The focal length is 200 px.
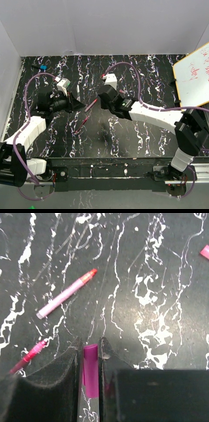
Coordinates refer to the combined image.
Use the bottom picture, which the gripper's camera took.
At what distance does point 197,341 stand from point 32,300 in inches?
9.39

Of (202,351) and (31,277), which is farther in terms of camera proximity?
(31,277)

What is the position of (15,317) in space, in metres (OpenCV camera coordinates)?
(-0.133, 0.000, 0.294)

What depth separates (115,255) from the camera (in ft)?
0.933

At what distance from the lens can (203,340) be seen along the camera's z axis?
0.261 m

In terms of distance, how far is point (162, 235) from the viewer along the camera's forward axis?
0.279 m

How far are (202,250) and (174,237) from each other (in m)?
0.042

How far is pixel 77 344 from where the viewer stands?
0.128 meters

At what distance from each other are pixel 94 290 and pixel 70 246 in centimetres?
7.7

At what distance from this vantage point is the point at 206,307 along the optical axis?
0.264 m

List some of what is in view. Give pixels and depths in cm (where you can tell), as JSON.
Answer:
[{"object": "mat", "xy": [181, 367]}, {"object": "red pen", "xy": [28, 355], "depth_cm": 27.9}, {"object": "magenta cap", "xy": [91, 373], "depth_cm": 14.3}]

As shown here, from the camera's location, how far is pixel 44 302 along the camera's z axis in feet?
0.954

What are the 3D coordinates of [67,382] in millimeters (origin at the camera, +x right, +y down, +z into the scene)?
(-13, 23, 70)

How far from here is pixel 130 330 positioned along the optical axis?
273 millimetres

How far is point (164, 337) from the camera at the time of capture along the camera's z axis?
26.7 cm

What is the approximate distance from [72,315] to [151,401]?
0.850ft

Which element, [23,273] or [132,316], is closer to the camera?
[132,316]

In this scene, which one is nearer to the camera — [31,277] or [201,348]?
[201,348]
